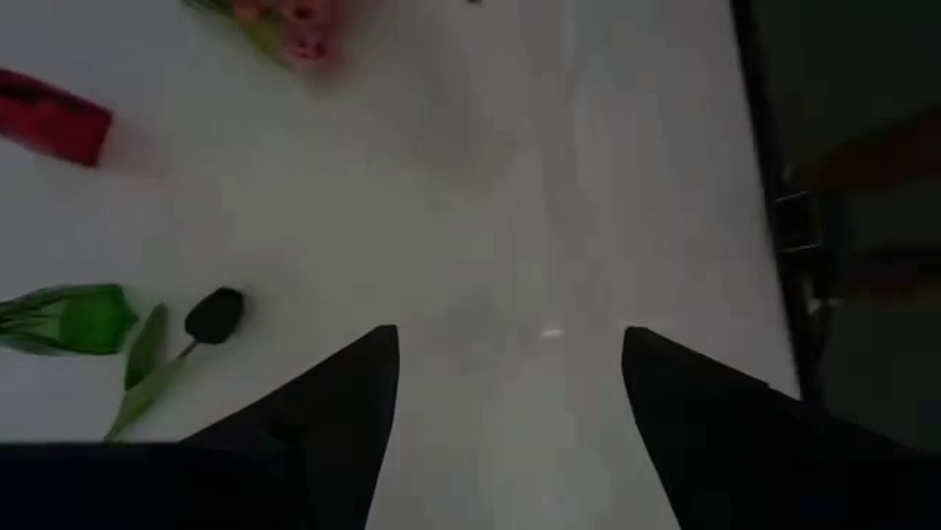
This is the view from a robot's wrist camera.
What's the sideways correction so the jaws line up with the green-stemmed flower seen at (77, 318)? Tell me briefly. Answer: Roughly 313 mm to the left.
Distance, please: fingertips to the green leaf seen at (152, 387). Tell me briefly. Answer: The gap is 394 mm.
Is the green-stemmed flower seen at (77, 318) still farther away than 180 mm along the line the tool tip is pointing? True or false? Answer: true
